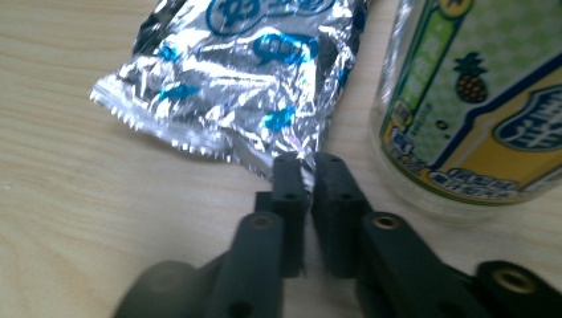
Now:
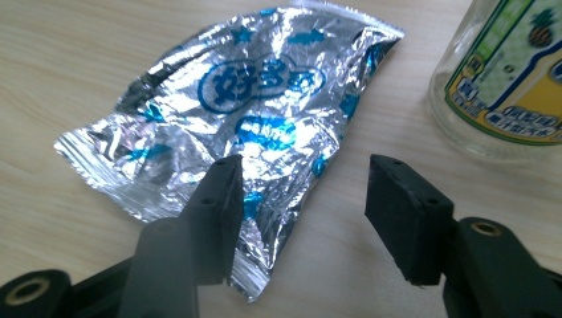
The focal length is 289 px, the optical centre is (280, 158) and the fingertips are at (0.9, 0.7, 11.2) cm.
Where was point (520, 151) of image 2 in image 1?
[479, 212]
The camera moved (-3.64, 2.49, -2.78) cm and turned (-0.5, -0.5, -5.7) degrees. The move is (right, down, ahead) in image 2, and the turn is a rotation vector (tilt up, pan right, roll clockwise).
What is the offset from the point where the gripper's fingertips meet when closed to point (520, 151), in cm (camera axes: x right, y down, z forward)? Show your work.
Match in image 1: (479, 212)
Lens distortion: small
Corrected for the turn = (479, 212) rotated by (0.5, 0.5, 5.7) degrees = (476, 229)
Shift in y = 229 − 151 = 78 px
Pixels from centre = 229 − 158 = 71 px
Depth = (focal length × move down − pixels from centre × move ahead) / shift = (289 × 2.49 − 71 × (-2.78)) / 78 = (719.61 − (-197.38)) / 78 = 916.99 / 78 = 11.8 cm
Right of the camera = (x − centre x) × depth / focal length = (520 − 280) × 11.8 / 289 = 9.8 cm
Down from the camera = (y − centre y) × depth / focal length = (151 − 158) × 11.8 / 289 = -0.3 cm
From the fingertips = (right, down, depth) − fingertips = (9.8, -0.3, 11.8) − (0.9, 0.7, 11.2) = (8.9, -1.0, 0.6) cm
Would closing now pinch that exact spot? no
